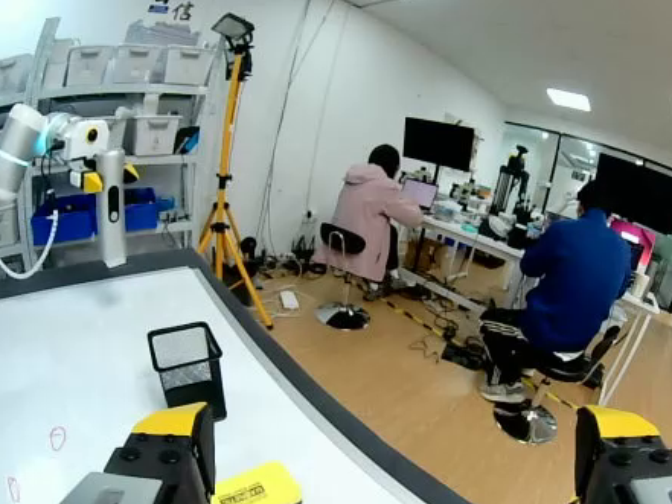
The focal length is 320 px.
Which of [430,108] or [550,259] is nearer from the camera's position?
[550,259]

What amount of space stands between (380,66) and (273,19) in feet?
4.397

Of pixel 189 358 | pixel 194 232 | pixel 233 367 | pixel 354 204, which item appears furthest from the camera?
pixel 194 232

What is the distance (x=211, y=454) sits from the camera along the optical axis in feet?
0.278

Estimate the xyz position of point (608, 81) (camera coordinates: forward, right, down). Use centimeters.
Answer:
(225.7, 292.8, -206.4)

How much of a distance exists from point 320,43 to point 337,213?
71.53 inches

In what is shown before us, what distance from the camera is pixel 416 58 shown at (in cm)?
331.2

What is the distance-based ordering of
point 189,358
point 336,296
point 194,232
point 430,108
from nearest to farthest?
point 189,358
point 194,232
point 336,296
point 430,108

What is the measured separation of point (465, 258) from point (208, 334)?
11.224 ft

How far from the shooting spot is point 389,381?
158.3cm

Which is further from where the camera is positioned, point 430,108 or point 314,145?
point 430,108

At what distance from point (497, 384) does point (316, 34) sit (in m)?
3.097

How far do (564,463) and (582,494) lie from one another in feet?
5.273

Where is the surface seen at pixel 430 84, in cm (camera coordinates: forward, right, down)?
(360.2, 111.5, -218.0)

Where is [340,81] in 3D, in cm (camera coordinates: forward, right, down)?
(282.6, -1.8, -165.9)

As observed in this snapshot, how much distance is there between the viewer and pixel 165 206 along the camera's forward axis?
1.865m

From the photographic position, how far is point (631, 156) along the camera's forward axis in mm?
3442

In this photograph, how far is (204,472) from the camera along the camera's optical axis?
0.239 ft

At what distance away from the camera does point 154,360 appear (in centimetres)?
28.7

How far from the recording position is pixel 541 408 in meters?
1.321

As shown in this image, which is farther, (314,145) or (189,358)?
(314,145)

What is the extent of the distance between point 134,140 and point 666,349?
503.4 cm

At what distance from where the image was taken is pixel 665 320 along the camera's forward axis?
2.726 m
